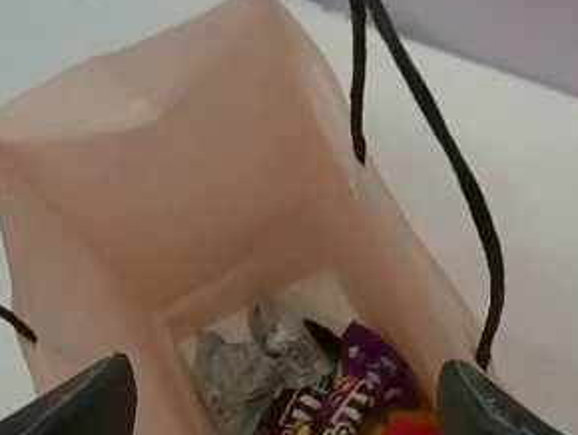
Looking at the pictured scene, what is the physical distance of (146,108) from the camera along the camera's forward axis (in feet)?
0.94

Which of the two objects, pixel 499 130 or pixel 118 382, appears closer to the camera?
pixel 118 382

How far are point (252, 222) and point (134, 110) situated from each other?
13.5 cm

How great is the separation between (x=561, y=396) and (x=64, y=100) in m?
0.34

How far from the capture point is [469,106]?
553 mm

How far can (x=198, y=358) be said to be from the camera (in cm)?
47.9

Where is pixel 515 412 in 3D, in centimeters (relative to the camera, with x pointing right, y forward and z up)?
(3.3, 11.0, -2.8)

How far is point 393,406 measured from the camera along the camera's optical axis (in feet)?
1.37

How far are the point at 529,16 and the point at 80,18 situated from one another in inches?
13.26

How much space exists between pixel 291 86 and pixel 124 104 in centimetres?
6.2

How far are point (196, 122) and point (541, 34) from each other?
30.8 centimetres

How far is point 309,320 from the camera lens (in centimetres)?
46.1

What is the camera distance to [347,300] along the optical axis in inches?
19.41

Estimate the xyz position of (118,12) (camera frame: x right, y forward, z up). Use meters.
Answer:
(-0.131, 0.624, 0.156)

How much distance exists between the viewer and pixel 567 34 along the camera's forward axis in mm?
511

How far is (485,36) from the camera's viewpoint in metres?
0.55

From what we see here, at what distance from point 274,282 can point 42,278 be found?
9.34 inches

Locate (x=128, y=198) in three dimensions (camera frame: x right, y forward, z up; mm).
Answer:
(-65, 324, 7)

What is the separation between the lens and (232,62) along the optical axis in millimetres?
287
